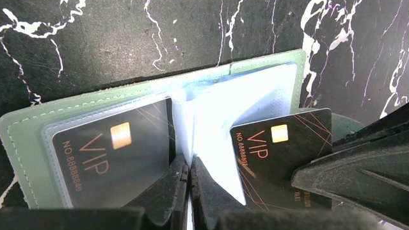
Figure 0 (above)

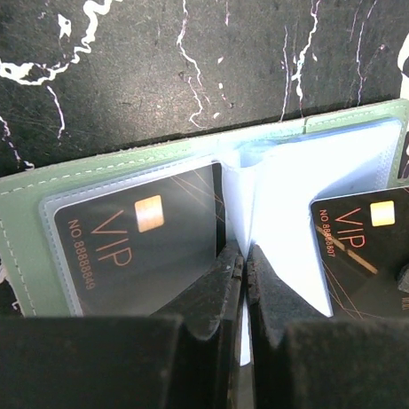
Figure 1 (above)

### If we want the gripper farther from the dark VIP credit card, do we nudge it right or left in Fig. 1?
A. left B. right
A

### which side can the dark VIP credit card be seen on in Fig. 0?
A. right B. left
B

